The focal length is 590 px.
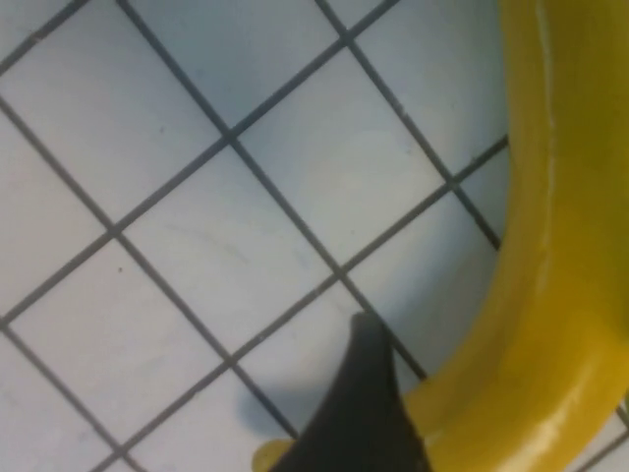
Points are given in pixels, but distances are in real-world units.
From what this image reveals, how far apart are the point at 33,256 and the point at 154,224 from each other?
3.2cm

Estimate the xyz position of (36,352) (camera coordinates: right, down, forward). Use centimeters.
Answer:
(-7.3, 3.0, 16.1)

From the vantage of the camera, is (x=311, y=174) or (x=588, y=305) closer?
(x=588, y=305)

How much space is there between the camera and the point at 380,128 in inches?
6.19

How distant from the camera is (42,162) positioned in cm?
15.3

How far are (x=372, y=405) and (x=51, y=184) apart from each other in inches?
4.38

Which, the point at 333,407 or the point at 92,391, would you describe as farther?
the point at 92,391

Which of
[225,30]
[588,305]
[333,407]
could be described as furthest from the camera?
[225,30]

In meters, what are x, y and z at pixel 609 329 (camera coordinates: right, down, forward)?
(0.066, 0.019, 0.130)

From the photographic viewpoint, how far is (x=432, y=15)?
0.154m

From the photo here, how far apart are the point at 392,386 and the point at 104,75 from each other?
0.110 meters

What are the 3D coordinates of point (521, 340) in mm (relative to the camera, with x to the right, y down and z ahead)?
(50, 23, 137)

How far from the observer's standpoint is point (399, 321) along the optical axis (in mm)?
167

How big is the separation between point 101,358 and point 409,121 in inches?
4.13

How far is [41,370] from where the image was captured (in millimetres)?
162

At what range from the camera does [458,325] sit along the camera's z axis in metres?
0.168

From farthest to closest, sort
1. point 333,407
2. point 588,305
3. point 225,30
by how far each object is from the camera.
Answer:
point 225,30
point 588,305
point 333,407

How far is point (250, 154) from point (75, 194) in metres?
0.047

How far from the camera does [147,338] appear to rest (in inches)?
6.39

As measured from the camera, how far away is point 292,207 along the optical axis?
15.9cm

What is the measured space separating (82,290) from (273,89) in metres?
0.074

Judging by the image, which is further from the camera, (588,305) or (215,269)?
(215,269)

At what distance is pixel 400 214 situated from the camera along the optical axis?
0.529 ft
